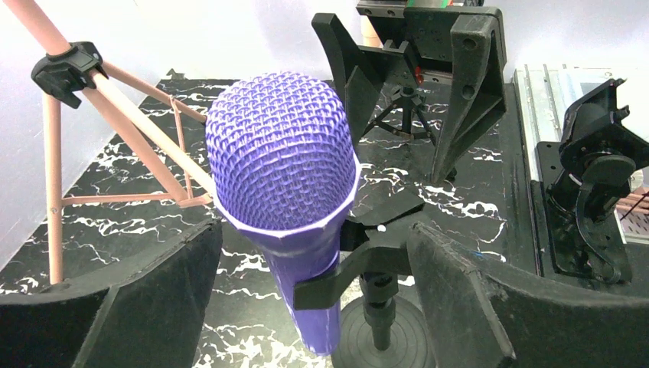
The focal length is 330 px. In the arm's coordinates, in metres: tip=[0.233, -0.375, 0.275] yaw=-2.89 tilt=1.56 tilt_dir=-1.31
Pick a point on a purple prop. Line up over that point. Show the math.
Purple prop: pixel (285, 164)
Spot straight below the gripper: (313, 226)
Error right in the picture ≈ 0.004 m
Error up in the picture ≈ -0.021 m, ignoring height (the point only appears above the landing spot because of the viewpoint)
Picture right, in the arm's axes = (cos(yaw), sin(yaw)) = (cos(-2.89), sin(-2.89)) = (-0.969, -0.249)
Picture up, in the arm's axes = (-sin(yaw), cos(yaw)) = (0.249, -0.969)
Move = error right × picture right + error up × picture up = 0.004 × (-0.969, -0.249) + (-0.021) × (0.249, -0.969) = (-0.009, 0.019) m
Target = tip + move = (0.233, -0.375) + (-0.009, 0.019) = (0.224, -0.356) m
Distance to move = √((-0.009)² + 0.019²) = 0.021 m
Already lined up (within 0.02 m)? 0.021 ≥ 0.02, so no
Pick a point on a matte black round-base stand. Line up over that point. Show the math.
Matte black round-base stand: pixel (384, 340)
Spot straight below the gripper: (313, 226)
Error right in the picture ≈ 0.032 m
Error up in the picture ≈ 0.005 m, ignoring height (the point only appears below the landing spot because of the viewpoint)
Picture right, in the arm's axes = (cos(yaw), sin(yaw)) = (cos(-2.89), sin(-2.89)) = (-0.969, -0.249)
Picture up, in the arm's axes = (-sin(yaw), cos(yaw)) = (0.249, -0.969)
Move = error right × picture right + error up × picture up = 0.032 × (-0.969, -0.249) + 0.005 × (0.249, -0.969) = (-0.030, -0.013) m
Target = tip + move = (0.233, -0.375) + (-0.030, -0.013) = (0.203, -0.388) m
Distance to move = √((-0.030)² + (-0.013)²) = 0.033 m
Already lined up (within 0.02 m)? 0.033 ≥ 0.02, so no
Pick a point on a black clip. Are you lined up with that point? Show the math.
Black clip: pixel (61, 70)
Spot straight below the gripper: (313, 226)
Error right in the picture ≈ -0.224 m
Error up in the picture ≈ 0.177 m
Picture right, in the arm's axes = (cos(yaw), sin(yaw)) = (cos(-2.89), sin(-2.89)) = (-0.969, -0.249)
Picture up, in the arm's axes = (-sin(yaw), cos(yaw)) = (0.249, -0.969)
Move = error right × picture right + error up × picture up = -0.224 × (-0.969, -0.249) + 0.177 × (0.249, -0.969) = (0.261, -0.116) m
Target = tip + move = (0.233, -0.375) + (0.261, -0.116) = (0.494, -0.491) m
Distance to move = √(0.261² + (-0.116)²) = 0.286 m
Lined up (within 0.02 m)? 0.286 ≥ 0.02, so no
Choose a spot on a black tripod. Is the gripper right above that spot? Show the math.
Black tripod: pixel (406, 100)
Spot straight below the gripper: (313, 226)
Error right in the picture ≈ 0.097 m
Error up in the picture ≈ 0.298 m
Picture right, in the arm's axes = (cos(yaw), sin(yaw)) = (cos(-2.89), sin(-2.89)) = (-0.969, -0.249)
Picture up, in the arm's axes = (-sin(yaw), cos(yaw)) = (0.249, -0.969)
Move = error right × picture right + error up × picture up = 0.097 × (-0.969, -0.249) + 0.298 × (0.249, -0.969) = (-0.020, -0.313) m
Target = tip + move = (0.233, -0.375) + (-0.020, -0.313) = (0.213, -0.688) m
Distance to move = √((-0.020)² + (-0.313)²) = 0.314 m
Lined up (within 0.02 m)? 0.314 ≥ 0.02, so no
